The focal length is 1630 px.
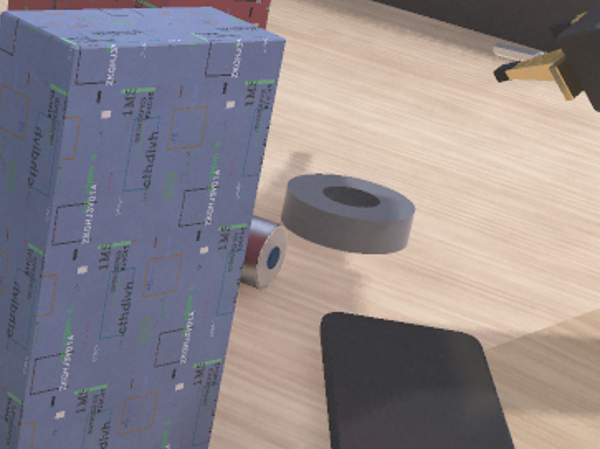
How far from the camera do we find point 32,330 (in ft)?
1.726

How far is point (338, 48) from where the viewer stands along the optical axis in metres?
1.295

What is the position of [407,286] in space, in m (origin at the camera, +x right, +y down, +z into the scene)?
(0.055, 0.032, 0.828)

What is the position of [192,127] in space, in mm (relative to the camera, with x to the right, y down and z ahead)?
(-36, -32, 542)

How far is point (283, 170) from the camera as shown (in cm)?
97.0

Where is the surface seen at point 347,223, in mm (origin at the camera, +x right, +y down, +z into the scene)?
(25, 0, 853)

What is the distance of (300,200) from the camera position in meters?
0.864

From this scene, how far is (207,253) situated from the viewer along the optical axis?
57.0 centimetres

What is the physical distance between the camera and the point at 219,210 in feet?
1.856

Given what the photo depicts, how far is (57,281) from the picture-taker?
52.4cm

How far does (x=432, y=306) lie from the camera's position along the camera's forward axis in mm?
808

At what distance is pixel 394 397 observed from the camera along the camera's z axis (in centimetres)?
67.7
